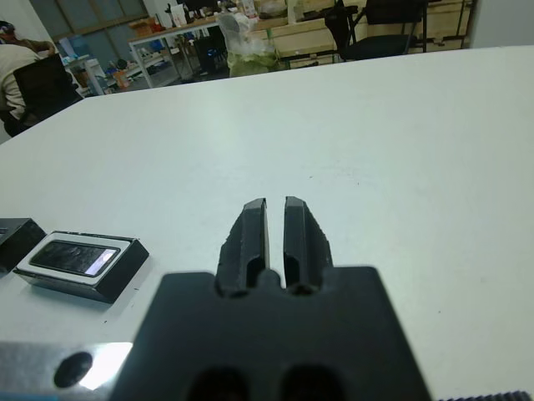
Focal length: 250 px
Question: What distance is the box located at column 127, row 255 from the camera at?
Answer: approximately 200 mm

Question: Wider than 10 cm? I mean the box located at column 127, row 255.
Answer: no

